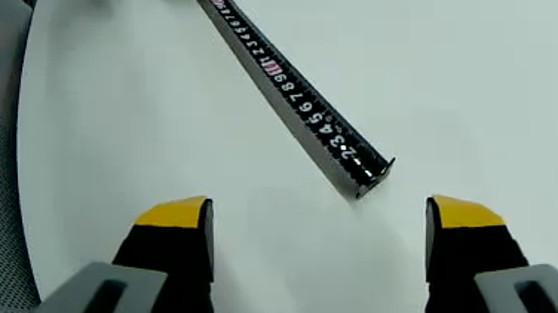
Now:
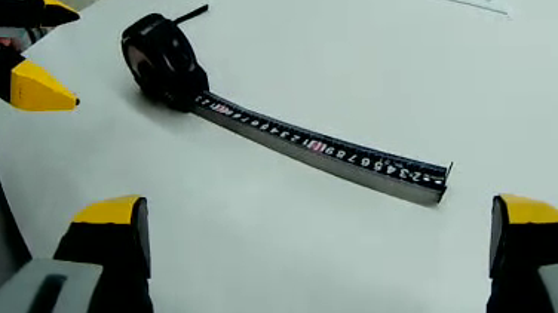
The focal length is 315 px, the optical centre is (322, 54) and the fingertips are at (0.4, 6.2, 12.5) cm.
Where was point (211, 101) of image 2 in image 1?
out of view
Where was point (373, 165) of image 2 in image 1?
[310, 114]
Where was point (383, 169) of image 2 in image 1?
[318, 125]
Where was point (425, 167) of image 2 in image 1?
[365, 147]
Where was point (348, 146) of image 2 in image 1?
[301, 81]
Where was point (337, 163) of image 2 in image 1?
[277, 95]
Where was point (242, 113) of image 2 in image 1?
[232, 10]
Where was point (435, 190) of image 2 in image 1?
[356, 182]
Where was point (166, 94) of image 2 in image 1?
out of view
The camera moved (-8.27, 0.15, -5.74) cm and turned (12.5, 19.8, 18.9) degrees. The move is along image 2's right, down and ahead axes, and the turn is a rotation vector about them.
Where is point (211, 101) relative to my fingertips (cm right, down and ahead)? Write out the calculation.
Same point in image 1: out of view, so can't triangulate
Estimated depth ≈ 27.7 cm
Right of the camera ≈ -10.3 cm
Down from the camera ≈ 4.4 cm
From the fingertips = (right, down, depth) − fingertips = (-10.3, 4.4, 27.7) − (0.4, 6.2, 12.5) = (-10.7, -1.8, 15.2) cm
If I closed now, would that point be between the fingertips? no
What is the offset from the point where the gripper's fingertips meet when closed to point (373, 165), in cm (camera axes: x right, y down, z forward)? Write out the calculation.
Same point in image 1: (310, 114)
Lens distortion: small
Without the rotation = (310, 114) rotated by (-12.5, -19.8, -18.9) degrees = (228, 216)
Disparity in x = 228 − 373 = -145 px
Pixels from centre = 228 − 322 = -94 px
Depth = (focal length × move right − pixels from centre × move ahead) / disparity = (315 × (-8.27) − (-94) × (-5.74)) / (-145) = (-2605.05 − 539.56) / (-145) = -3144.61 / (-145) = 21.7 cm
Right of the camera ≈ 3.7 cm
Down from the camera ≈ 8.1 cm
From the fingertips = (right, down, depth) − fingertips = (3.7, 8.1, 21.7) − (0.4, 6.2, 12.5) = (3.3, 1.9, 9.2) cm
If I closed now, would that point be between the fingertips? no
